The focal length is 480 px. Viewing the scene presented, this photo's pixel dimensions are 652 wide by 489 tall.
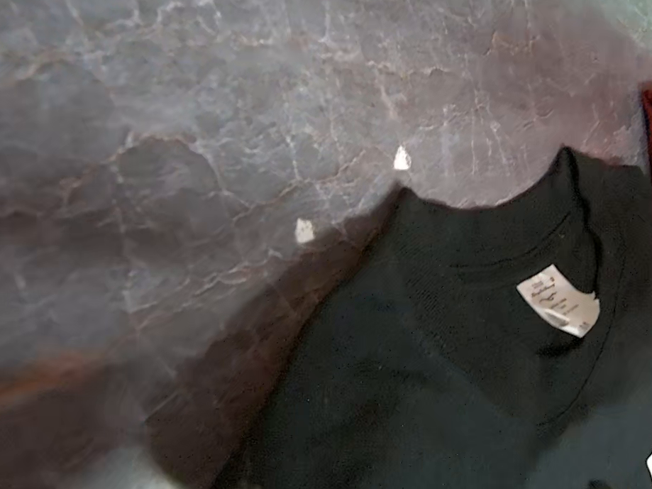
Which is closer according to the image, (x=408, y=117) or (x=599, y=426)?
(x=408, y=117)

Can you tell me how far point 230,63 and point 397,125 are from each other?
2.44 inches

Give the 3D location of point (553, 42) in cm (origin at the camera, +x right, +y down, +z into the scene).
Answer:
(12.3, -10.2, 23.7)

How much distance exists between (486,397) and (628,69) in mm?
249

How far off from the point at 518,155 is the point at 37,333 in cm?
19.1

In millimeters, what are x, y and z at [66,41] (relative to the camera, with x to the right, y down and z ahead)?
(-55, -42, 119)

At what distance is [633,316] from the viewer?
25.3 cm

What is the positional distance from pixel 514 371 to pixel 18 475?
0.162 metres

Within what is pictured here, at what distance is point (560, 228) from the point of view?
0.734ft

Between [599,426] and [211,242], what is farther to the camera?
[599,426]

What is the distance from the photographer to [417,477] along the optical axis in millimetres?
159

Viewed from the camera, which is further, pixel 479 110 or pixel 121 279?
pixel 479 110

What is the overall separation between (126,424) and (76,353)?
1.9 cm

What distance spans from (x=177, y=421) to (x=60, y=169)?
0.061 m

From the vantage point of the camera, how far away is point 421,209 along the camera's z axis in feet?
0.575

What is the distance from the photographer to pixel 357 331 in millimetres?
157

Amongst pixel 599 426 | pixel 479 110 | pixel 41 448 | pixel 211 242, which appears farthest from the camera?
pixel 599 426

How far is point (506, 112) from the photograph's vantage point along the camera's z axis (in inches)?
8.29

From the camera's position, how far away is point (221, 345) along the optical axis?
135mm

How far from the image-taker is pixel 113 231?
123mm

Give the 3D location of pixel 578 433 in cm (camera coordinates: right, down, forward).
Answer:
(12.3, 8.6, 21.4)

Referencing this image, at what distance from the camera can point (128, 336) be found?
124 mm

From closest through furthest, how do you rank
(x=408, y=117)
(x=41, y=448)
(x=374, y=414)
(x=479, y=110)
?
(x=41, y=448) < (x=374, y=414) < (x=408, y=117) < (x=479, y=110)
